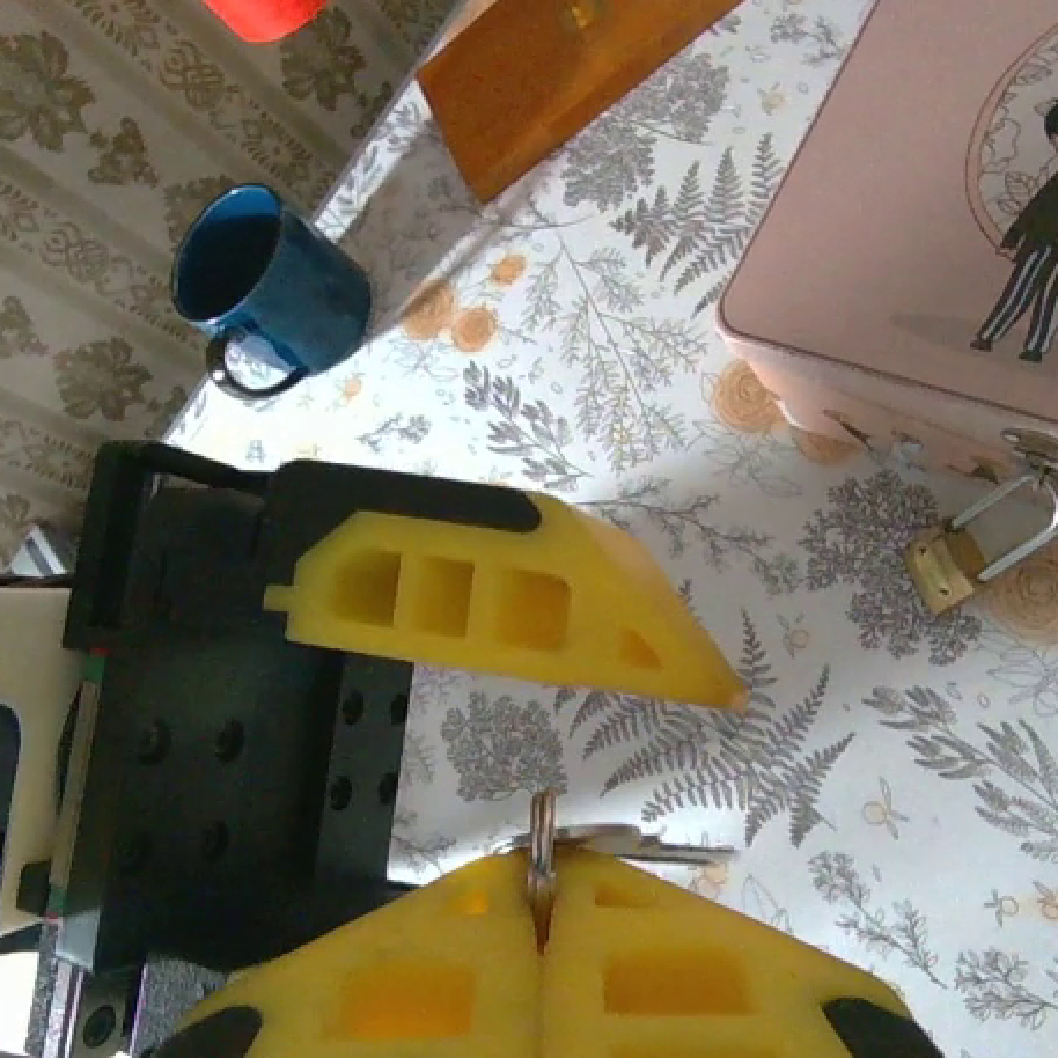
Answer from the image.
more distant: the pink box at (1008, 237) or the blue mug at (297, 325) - the blue mug
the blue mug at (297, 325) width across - 0.10 m
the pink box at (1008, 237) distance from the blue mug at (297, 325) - 0.37 m
